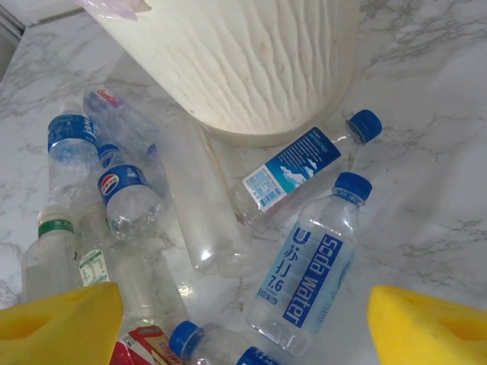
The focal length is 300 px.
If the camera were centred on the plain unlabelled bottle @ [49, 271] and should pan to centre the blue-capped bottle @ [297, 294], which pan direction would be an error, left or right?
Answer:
Left
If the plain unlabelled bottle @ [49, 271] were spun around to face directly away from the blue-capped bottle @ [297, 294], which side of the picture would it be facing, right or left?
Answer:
Left
